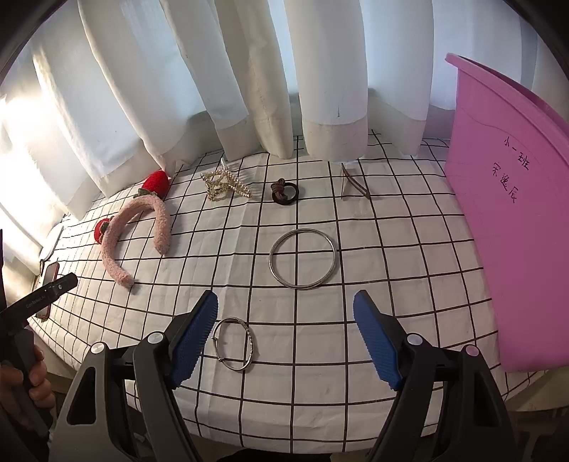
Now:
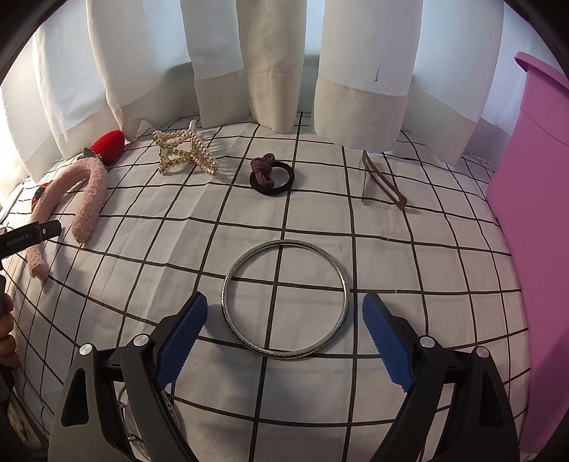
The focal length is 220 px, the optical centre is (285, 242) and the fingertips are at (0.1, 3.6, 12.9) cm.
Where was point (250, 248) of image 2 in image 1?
[280, 236]
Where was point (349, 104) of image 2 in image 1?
[324, 135]
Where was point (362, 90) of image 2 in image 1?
[331, 125]
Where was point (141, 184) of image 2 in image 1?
[197, 209]
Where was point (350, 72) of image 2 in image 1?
[321, 114]
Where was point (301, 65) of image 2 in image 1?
[289, 111]
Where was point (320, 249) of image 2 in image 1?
[319, 231]
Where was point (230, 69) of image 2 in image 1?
[240, 118]
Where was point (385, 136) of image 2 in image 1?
[354, 149]
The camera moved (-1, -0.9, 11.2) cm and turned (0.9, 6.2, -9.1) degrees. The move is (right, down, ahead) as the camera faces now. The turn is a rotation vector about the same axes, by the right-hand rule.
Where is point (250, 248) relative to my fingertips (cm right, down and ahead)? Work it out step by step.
In image 1: (280, 236)
Lens distortion: small
Without the rotation = (280, 236) rotated by (-0.9, -6.2, 9.1) degrees = (257, 237)
Shift in y = 237 - 248 = -11 px
Pixels from centre = 237 - 242 = -5 px
Depth = (focal length * move down - pixels from centre * move ahead) / shift = (220 * (-0.9) - (-5) * 11.2) / (-11) = (-198 - (-56)) / (-11) = -142 / (-11) = 12.9 cm
Right of the camera = (x - centre x) * depth / focal length = (250 - 285) * 12.9 / 220 = -2.1 cm
Down from the camera = (y - centre y) * depth / focal length = (248 - 242) * 12.9 / 220 = 0.4 cm
Offset = (right, down, depth) - fingertips = (-2.1, 0.4, 12.9) - (0.1, 3.6, 12.9) = (-2.2, -3.2, 0.0) cm
Is that point where the fingertips would close? no
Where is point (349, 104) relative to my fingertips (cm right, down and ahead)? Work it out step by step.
In image 1: (324, 135)
Lens distortion: too large to triangulate
Depth by eye: about 16.0 cm
Right of the camera: about 5.6 cm
Down from the camera: about -12.2 cm
Offset = (right, down, depth) - fingertips = (5.6, -12.2, 16.0) - (0.1, 3.6, 12.9) = (5.5, -15.8, 3.1) cm
Is that point where the fingertips would close? no
